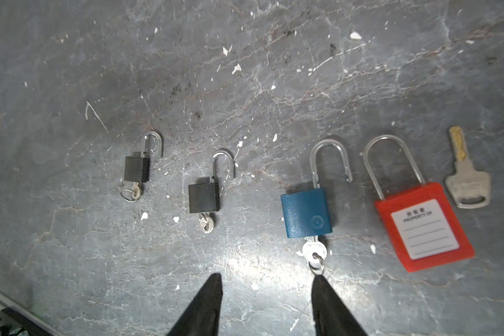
1. Suppose one were moved onto the camera's line of sight to the other, both keeping their distances. Which of the outer black padlock at (136, 169) or the blue steel-shackled padlock at (306, 213) would do the blocking?
The blue steel-shackled padlock
2. Trimming the picture from its right side, which would disappear sooner: the blue steel-shackled padlock at (306, 213) or the inner black padlock at (203, 197)?
The blue steel-shackled padlock
3. If this image were projected onto a see-through screen, is the red padlock at (423, 226) on the left or right for viewers on the projector's side?
Right
4. To tow the outer black padlock at (136, 169) toward the nearer side edge of the picture, do you pull it right?
No
5. Which is horizontally closer to the left edge of the image, the blue steel-shackled padlock at (306, 213) or the inner black padlock at (203, 197)?
The inner black padlock
6. If only the right half of the picture were kept, would the red padlock at (423, 226) be cropped out?
No
